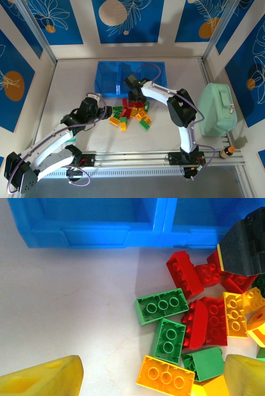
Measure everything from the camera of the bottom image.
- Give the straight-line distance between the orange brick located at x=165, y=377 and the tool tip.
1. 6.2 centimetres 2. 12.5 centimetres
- 2
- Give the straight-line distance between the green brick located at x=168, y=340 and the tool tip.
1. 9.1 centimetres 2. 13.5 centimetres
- 2
